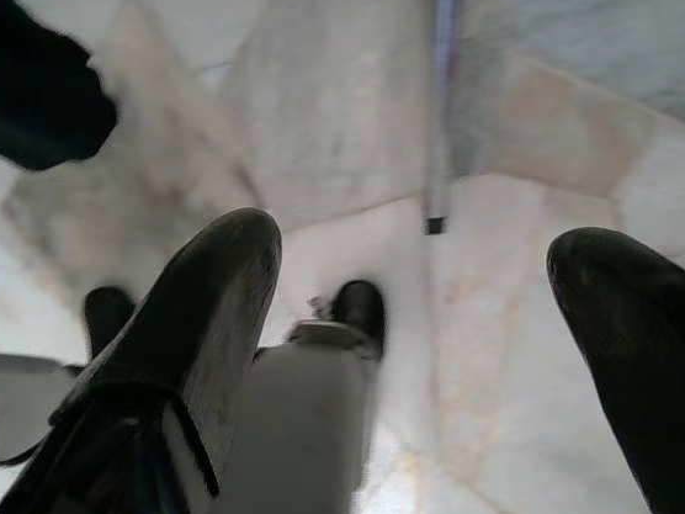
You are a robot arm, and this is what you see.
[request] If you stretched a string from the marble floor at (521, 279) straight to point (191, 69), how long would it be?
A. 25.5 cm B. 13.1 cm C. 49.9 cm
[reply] C. 49.9 cm
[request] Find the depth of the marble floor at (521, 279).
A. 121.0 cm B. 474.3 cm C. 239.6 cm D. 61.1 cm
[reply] D. 61.1 cm
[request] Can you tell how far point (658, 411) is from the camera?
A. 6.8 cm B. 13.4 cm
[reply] A. 6.8 cm
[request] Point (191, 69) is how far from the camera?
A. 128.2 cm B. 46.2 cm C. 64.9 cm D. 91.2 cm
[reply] C. 64.9 cm
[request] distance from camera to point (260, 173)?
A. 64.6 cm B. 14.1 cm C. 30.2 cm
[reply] A. 64.6 cm
